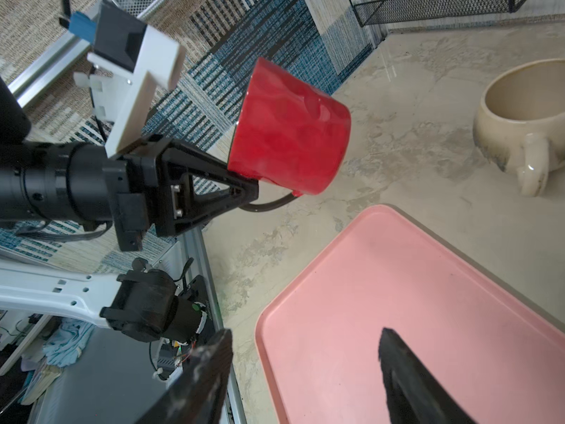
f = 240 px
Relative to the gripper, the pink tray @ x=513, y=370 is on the right.
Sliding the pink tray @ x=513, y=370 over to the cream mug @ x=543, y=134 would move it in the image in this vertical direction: up.
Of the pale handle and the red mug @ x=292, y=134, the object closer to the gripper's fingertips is the red mug.
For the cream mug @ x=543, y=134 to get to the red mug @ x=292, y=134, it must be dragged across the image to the left.
